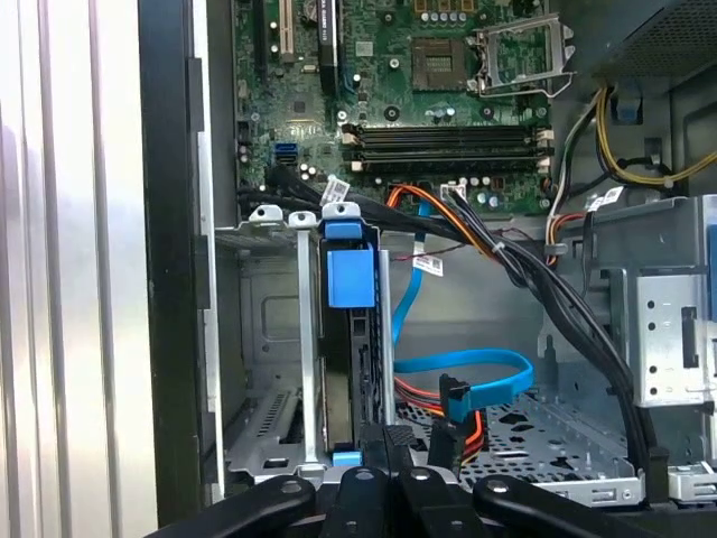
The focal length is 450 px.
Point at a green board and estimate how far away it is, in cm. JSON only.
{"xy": [282, 105], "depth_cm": 34.1}
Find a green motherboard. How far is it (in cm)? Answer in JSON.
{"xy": [399, 118], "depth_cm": 34.5}
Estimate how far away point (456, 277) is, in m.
0.367
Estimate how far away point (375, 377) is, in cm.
21.4
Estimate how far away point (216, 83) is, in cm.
27.9
